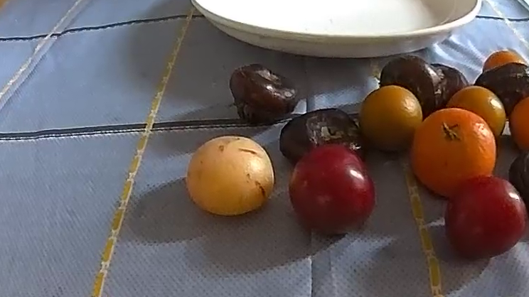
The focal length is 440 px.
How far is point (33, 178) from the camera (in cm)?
24.0
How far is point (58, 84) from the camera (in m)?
0.32
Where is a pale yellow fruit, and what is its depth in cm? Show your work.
Pixel: (230, 178)
Edge pixels: (186, 175), (274, 175)
Size in pixels = 274 - 186 = 88 px
True size ≈ 4.3 cm
Depth = focal length × true size / size in pixels = 440 × 4.3 / 88 = 21.5 cm
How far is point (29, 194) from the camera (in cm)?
23.0
